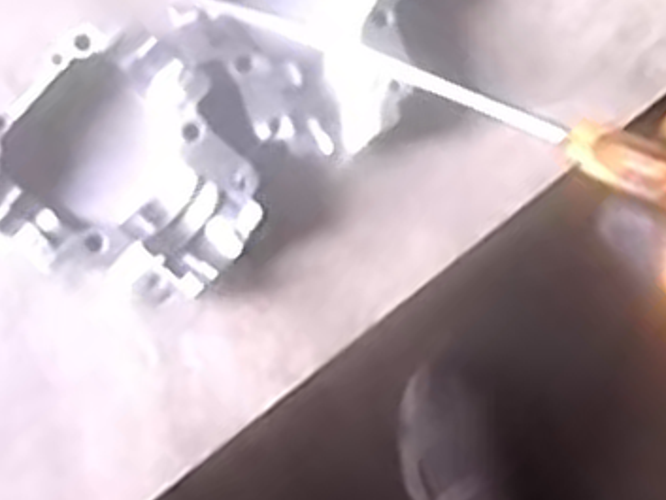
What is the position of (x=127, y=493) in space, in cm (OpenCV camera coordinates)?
(-11.3, 13.3, 75.9)

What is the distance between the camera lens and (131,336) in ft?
2.534

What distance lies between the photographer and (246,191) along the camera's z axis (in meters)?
0.742

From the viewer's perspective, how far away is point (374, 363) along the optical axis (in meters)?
1.196

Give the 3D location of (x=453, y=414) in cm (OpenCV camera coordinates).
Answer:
(10.6, 14.2, 119.7)

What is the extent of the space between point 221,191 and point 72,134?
0.095 m

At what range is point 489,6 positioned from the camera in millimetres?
787

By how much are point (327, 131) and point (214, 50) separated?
3.11 inches

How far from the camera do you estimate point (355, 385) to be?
46.87 inches

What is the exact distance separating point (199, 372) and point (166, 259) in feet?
0.243

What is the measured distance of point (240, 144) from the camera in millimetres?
750

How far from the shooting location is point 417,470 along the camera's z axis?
117.7cm

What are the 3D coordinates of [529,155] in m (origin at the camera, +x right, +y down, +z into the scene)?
(0.112, -0.054, 0.769)

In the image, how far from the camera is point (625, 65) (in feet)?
2.556

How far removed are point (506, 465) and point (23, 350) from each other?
0.555 m

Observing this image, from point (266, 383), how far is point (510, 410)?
0.490 meters

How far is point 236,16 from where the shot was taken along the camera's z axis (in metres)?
0.762
